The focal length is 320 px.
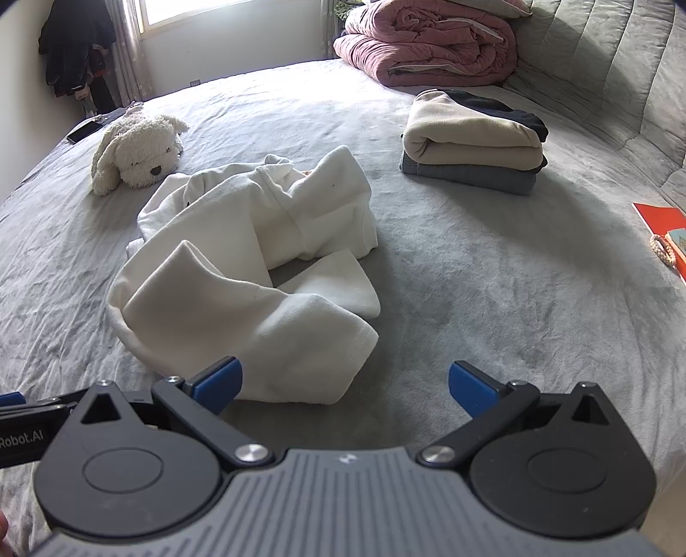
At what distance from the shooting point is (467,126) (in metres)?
0.349

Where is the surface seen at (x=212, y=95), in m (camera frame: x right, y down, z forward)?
(-0.477, -0.674, 0.921)

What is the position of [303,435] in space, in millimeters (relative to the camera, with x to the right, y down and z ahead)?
(-29, 103, 199)

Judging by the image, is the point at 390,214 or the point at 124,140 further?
the point at 124,140

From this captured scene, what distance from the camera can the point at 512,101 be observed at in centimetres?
71.5

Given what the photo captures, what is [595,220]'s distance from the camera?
1.145ft

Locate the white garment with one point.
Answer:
(253, 274)

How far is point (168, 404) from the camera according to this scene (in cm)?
7.1

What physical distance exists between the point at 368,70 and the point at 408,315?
36.48 inches

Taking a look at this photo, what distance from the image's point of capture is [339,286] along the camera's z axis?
0.841ft

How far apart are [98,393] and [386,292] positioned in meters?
0.241

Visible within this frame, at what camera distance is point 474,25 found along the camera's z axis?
0.692 metres

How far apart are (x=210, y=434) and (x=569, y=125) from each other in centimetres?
90.5

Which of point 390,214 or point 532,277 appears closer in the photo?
point 532,277

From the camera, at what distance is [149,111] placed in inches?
38.25

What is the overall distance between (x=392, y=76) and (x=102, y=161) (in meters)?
0.794

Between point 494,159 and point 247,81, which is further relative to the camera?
point 247,81

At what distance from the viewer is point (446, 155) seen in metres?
0.388
